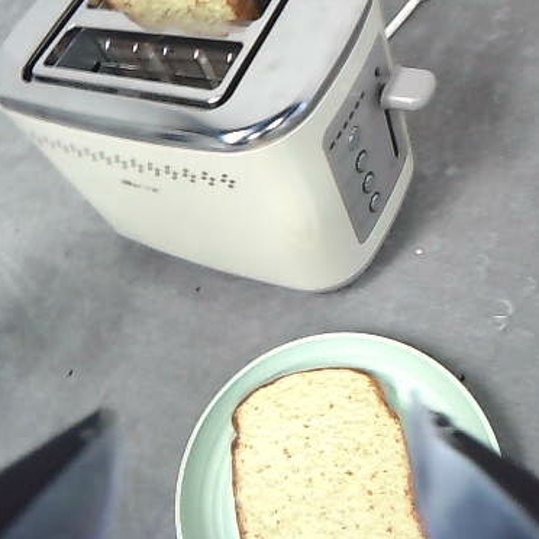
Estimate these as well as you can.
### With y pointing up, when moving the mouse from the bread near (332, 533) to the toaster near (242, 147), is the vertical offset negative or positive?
positive

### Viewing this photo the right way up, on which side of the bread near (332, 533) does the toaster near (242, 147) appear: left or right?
left

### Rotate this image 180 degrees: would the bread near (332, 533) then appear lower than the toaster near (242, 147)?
no

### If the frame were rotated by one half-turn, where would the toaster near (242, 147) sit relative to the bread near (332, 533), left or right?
right

